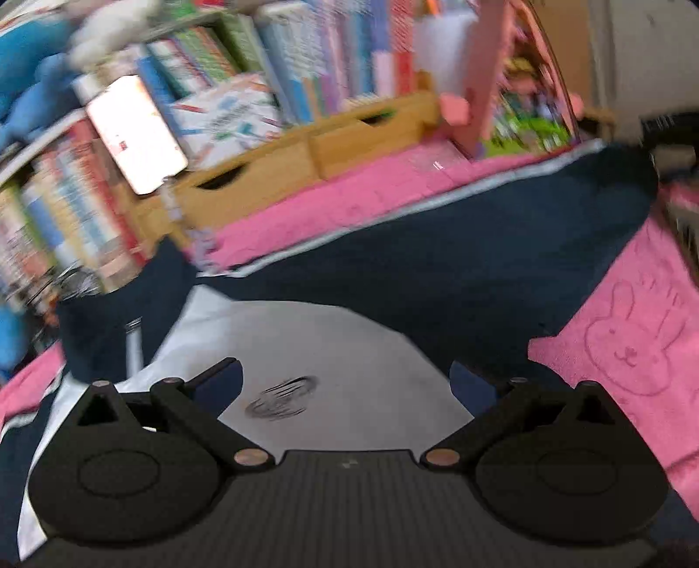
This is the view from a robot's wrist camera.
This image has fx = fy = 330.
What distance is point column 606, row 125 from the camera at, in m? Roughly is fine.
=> Close to 0.36 m.
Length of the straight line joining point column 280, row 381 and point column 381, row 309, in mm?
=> The distance is about 83 mm.
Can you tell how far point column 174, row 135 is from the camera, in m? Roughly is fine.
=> It's roughly 0.34 m from the lens.
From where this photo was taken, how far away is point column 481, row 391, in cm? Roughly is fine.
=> It's roughly 10 cm from the lens.
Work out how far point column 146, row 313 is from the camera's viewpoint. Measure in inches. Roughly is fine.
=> I'd say 11 in.
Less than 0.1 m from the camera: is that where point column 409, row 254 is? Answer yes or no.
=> No
